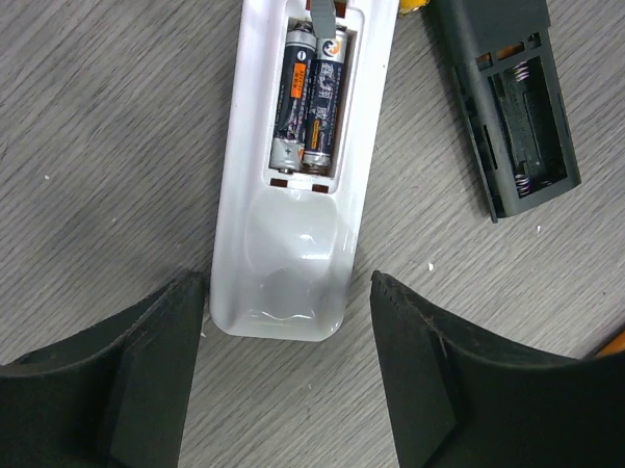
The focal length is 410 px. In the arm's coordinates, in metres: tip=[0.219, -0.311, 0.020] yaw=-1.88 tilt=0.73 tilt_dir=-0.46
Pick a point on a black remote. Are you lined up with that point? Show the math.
Black remote: pixel (509, 95)
Spot straight below the gripper: (287, 282)
Offset right in the picture: about 0.080 m
Offset up in the picture: about 0.068 m
Picture right, in the arm's axes = (cos(yaw), sin(yaw)) = (cos(-1.88), sin(-1.88)) = (-0.304, -0.953)
Picture up, in the arm's axes = (-sin(yaw), cos(yaw)) = (0.953, -0.304)
Move = offset right * picture right + offset up * picture up = 0.080 * (-0.304, -0.953) + 0.068 * (0.953, -0.304) = (0.040, -0.097) m
Target = tip + move = (0.219, -0.311) + (0.040, -0.097) = (0.259, -0.408) m
Distance to move = sqrt(0.040^2 + (-0.097)^2) = 0.105 m
Lined up (within 0.02 m)? 0.105 >= 0.02, so no
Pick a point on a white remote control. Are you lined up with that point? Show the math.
White remote control: pixel (293, 188)
Spot straight below the gripper: (287, 282)
Offset right in the picture: about 0.001 m
Offset up in the picture: about 0.034 m
Picture right, in the arm's axes = (cos(yaw), sin(yaw)) = (cos(-1.88), sin(-1.88)) = (-0.304, -0.953)
Picture up, in the arm's axes = (-sin(yaw), cos(yaw)) = (0.953, -0.304)
Move = offset right * picture right + offset up * picture up = 0.001 * (-0.304, -0.953) + 0.034 * (0.953, -0.304) = (0.032, -0.011) m
Target = tip + move = (0.219, -0.311) + (0.032, -0.011) = (0.251, -0.322) m
Distance to move = sqrt(0.032^2 + (-0.011)^2) = 0.034 m
Lined up (within 0.02 m)? 0.034 >= 0.02, so no
